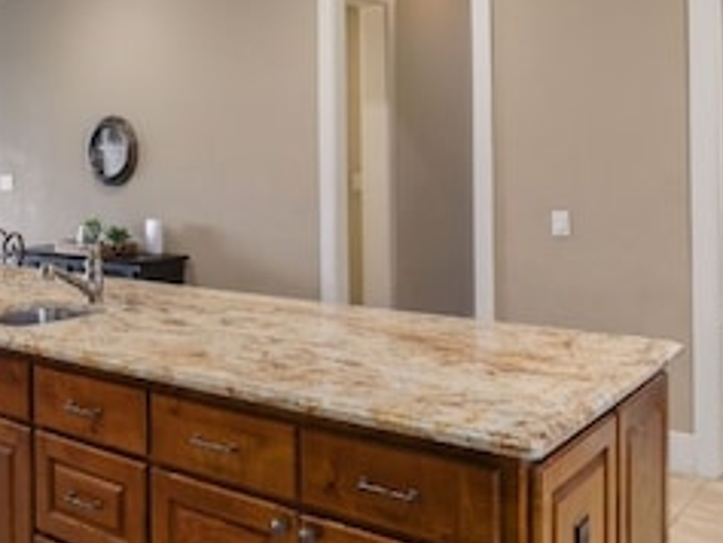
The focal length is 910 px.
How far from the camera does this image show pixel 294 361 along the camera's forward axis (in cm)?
199

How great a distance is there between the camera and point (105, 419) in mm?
2051

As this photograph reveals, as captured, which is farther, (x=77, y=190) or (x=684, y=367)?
(x=77, y=190)

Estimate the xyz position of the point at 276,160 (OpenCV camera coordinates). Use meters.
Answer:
(-0.49, -0.62, 4.99)

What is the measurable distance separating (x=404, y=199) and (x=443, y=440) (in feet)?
14.8

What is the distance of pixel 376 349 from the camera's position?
7.09ft

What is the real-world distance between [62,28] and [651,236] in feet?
13.3

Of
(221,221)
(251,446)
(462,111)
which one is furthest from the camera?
(462,111)

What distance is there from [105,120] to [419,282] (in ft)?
7.65

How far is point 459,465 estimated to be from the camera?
62.6 inches

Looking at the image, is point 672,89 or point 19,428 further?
point 672,89

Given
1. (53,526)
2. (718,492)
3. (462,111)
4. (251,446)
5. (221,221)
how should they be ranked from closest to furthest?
(251,446) < (53,526) < (718,492) < (221,221) < (462,111)

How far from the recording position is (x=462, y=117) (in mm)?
6319

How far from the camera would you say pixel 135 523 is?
6.62ft

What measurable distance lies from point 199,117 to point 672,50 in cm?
262

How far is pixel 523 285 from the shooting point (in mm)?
4296

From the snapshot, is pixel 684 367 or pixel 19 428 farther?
pixel 684 367

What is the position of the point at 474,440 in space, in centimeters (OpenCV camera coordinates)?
(17, 27, 153)

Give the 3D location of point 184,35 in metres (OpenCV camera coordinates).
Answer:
(-1.07, -1.42, 5.26)

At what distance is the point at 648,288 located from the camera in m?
4.01

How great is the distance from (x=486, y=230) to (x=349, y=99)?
1.51 metres

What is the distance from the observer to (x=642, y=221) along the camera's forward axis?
13.1 feet

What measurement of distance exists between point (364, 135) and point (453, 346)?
363cm
